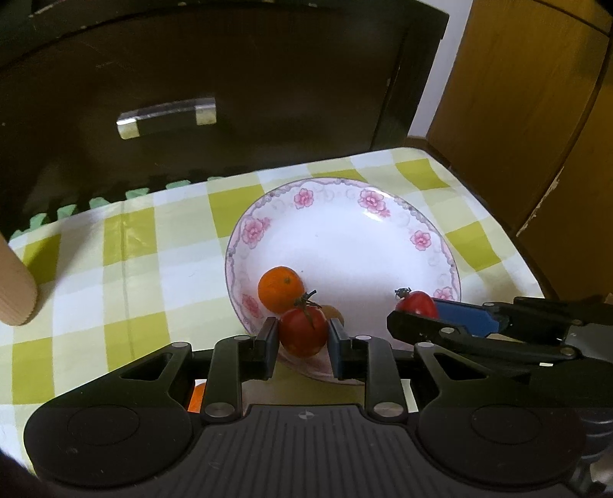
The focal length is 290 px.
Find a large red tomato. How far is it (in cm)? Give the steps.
Position in the image: (303, 325)
Endpoints: (293, 308), (313, 355)
Apparent size = √((313 − 293)² + (355 − 308)²) = 51 px
Physical size ≈ 2.6 cm
Distance = focal length × physical size / apparent size = 290 × 2.6 / 51 = 14.8 cm
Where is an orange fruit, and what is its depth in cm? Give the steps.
Position in the image: (279, 287)
Endpoints: (263, 305), (296, 273)
Apparent size = √((296 − 263)² + (305 − 273)²) = 46 px
Physical size ≈ 3.1 cm
Distance = focal length × physical size / apparent size = 290 × 3.1 / 46 = 19.5 cm
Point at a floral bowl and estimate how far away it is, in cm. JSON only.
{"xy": [356, 243], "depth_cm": 25.0}
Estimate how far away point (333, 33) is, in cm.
19.8
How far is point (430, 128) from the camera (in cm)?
79.9
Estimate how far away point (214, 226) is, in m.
0.25
